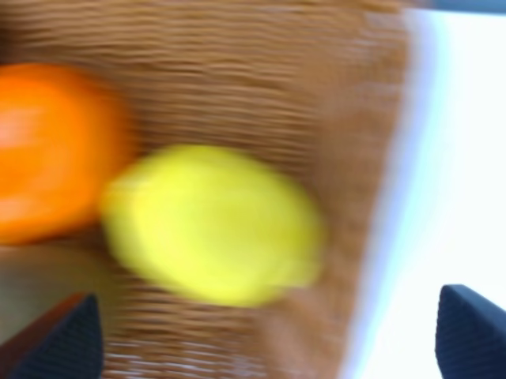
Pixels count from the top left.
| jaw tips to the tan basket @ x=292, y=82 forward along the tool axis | 14.7 centimetres |
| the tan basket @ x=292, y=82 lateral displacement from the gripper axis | right 1.7 centimetres |
